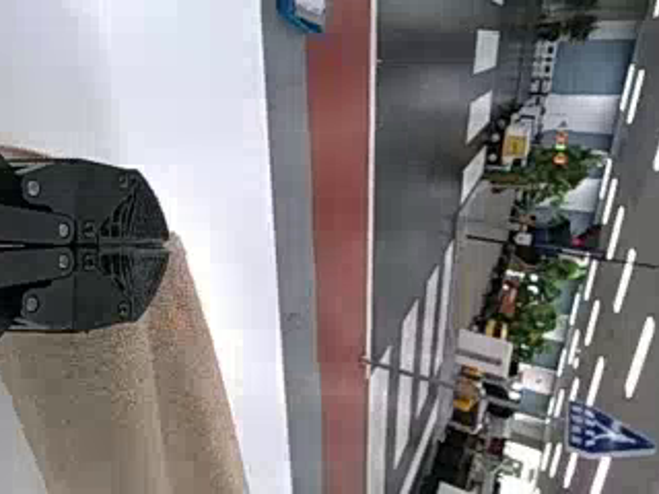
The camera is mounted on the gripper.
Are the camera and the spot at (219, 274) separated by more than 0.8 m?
No.
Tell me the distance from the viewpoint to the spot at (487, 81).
Approximately 7.02 m.
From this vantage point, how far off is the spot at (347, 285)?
Approximately 3.24 m.
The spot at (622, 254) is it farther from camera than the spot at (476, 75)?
Yes.
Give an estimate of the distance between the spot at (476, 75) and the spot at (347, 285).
Approximately 4.41 m.
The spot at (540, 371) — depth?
Approximately 14.33 m.
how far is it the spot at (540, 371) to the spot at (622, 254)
Approximately 6.90 m.
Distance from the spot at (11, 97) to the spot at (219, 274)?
Approximately 0.31 m.
